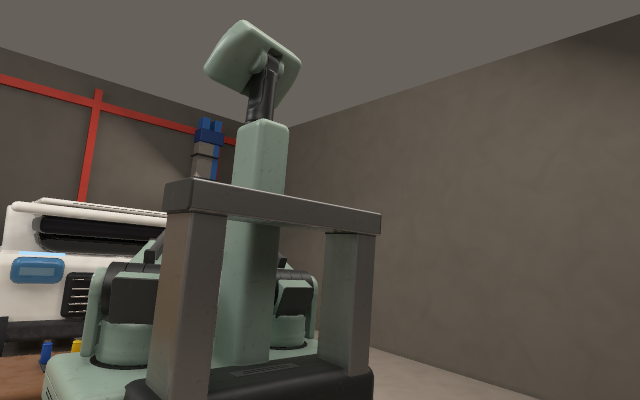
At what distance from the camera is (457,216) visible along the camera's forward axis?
15.127 ft

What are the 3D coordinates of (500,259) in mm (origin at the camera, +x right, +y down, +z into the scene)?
(1937, 638, 4159)

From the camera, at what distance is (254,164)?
2.542ft

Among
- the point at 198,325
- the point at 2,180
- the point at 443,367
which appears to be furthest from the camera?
the point at 2,180

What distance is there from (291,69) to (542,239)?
3811mm

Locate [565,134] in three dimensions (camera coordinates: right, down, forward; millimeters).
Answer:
(2446, -653, 3862)

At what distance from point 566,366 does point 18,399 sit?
4.116 metres

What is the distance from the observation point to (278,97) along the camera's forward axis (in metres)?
0.955

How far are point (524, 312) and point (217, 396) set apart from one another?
13.386 ft

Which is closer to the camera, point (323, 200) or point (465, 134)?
point (465, 134)

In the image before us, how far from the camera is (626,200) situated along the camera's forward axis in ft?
11.205

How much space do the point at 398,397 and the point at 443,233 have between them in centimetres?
201.9

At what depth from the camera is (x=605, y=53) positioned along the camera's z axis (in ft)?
12.152

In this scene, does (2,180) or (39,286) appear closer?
(39,286)

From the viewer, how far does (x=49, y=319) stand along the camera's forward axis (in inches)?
143.41

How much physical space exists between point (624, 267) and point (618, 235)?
0.279 meters

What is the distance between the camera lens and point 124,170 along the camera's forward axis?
19.964 feet

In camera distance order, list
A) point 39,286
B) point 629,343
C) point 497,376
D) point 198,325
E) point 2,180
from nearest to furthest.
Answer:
point 198,325 → point 629,343 → point 39,286 → point 497,376 → point 2,180

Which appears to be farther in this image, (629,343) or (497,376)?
(497,376)

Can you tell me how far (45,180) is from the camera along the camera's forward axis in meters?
5.408

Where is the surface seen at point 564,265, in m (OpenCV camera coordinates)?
(2.334, 0.625, 3.700)

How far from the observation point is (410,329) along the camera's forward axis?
4.866 metres

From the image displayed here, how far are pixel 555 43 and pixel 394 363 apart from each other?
3936 mm
